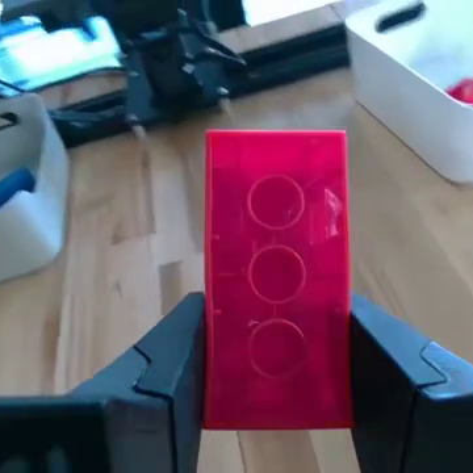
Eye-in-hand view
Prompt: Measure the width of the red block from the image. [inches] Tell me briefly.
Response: Maybe 1.2 inches.

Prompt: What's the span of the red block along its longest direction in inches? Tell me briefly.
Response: Roughly 2.5 inches at its longest.

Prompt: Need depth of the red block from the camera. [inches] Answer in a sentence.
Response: It's 3.5 inches away.

